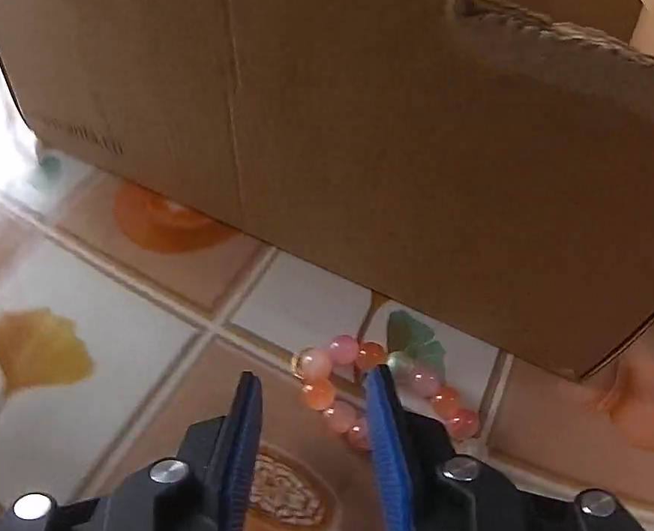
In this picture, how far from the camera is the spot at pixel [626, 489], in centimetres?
11.5 centimetres

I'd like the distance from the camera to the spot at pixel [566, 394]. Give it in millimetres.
139 millimetres

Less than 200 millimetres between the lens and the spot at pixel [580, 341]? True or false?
true

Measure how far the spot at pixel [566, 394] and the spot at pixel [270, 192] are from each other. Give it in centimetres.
12.1 centimetres

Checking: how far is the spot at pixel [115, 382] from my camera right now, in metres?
0.136 metres

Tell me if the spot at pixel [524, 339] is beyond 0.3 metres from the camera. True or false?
false

